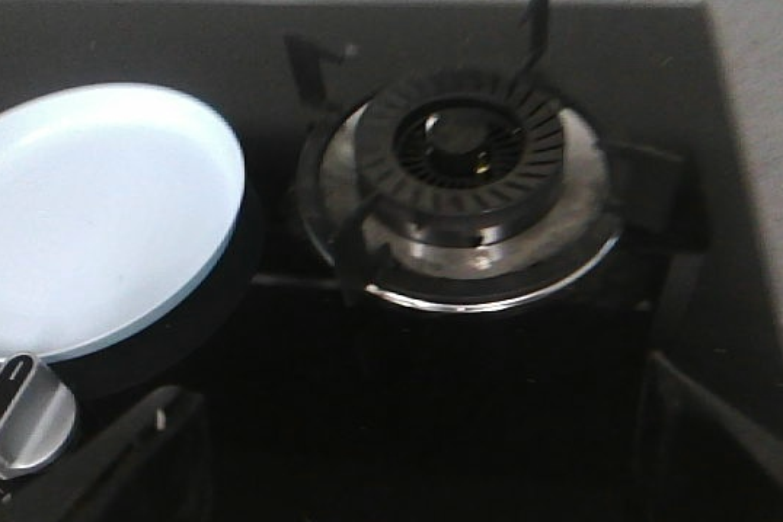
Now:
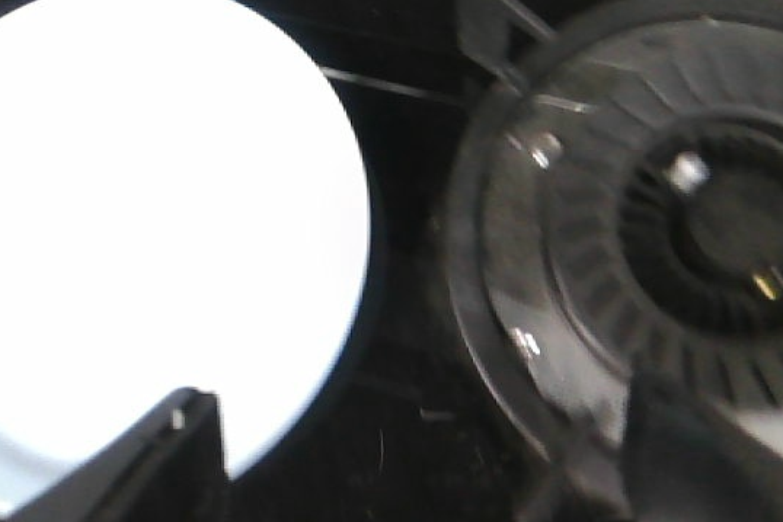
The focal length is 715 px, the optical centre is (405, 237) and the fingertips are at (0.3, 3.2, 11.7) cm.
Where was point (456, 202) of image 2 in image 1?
[302, 171]
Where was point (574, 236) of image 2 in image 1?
[366, 155]
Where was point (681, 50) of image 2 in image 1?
[418, 76]
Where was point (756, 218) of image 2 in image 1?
[467, 130]
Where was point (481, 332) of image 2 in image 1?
[322, 232]
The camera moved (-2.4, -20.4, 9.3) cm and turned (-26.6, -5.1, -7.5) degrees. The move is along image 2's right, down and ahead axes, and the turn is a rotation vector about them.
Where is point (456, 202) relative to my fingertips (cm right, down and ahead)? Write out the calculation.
Same point in image 1: (302, 171)
Lens distortion: small
With the camera's turn undone = (302, 171) rotated by (26.6, 5.1, 7.5) degrees = (391, -216)
Shift in y = -216 − 202 = -418 px
Pixels from centre = -216 − 237 = -453 px
Depth = (focal length × move down − pixels from centre × move ahead) ÷ shift = (715 × (-20.4) − (-453) × 9.3) ÷ (-418) = (-14586 − (-4212.9)) ÷ (-418) = -10373.1 ÷ (-418) = 24.8 cm
Right of the camera = (x − centre x) × depth ÷ focal length = (456 − 405) × 24.8 ÷ 715 = 1.8 cm
Down from the camera = (y − centre y) × depth ÷ focal length = (202 − 237) × 24.8 ÷ 715 = -1.2 cm
From the fingertips = (right, down, depth) − fingertips = (1.8, -1.2, 24.8) − (0.3, 3.2, 11.7) = (1.5, -4.4, 13.1) cm
Between the fingers? no
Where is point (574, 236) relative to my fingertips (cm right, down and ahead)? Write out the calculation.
Same point in image 1: (366, 155)
Lens distortion: small
With the camera's turn undone = (366, 155) rotated by (26.6, 5.1, 7.5) degrees = (467, -230)
Shift in y = -230 − 236 = -466 px
Pixels from centre = -230 − 237 = -467 px
Depth = (focal length × move down − pixels from centre × move ahead) ÷ shift = (715 × (-20.4) − (-467) × 9.3) ÷ (-466) = (-14586 − (-4343.1)) ÷ (-466) = -10242.9 ÷ (-466) = 22.0 cm
Right of the camera = (x − centre x) × depth ÷ focal length = (574 − 405) × 22.0 ÷ 715 = 5.2 cm
Down from the camera = (y − centre y) × depth ÷ focal length = (236 − 237) × 22.0 ÷ 715 = 0.0 cm
From the fingertips = (right, down, depth) − fingertips = (5.2, 0.0, 22.0) − (0.3, 3.2, 11.7) = (4.9, -3.2, 10.3) cm
Between the fingers? no
